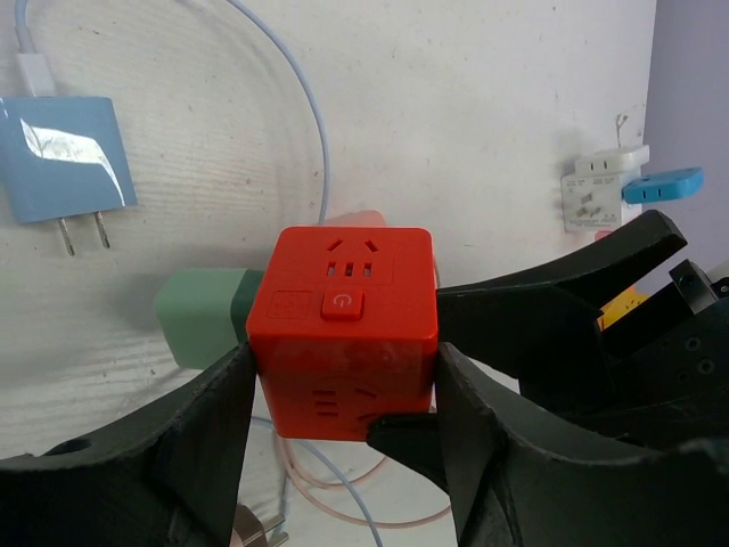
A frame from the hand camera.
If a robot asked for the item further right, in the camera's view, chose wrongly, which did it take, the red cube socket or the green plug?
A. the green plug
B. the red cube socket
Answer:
A. the green plug
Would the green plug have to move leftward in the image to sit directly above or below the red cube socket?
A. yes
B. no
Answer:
B. no
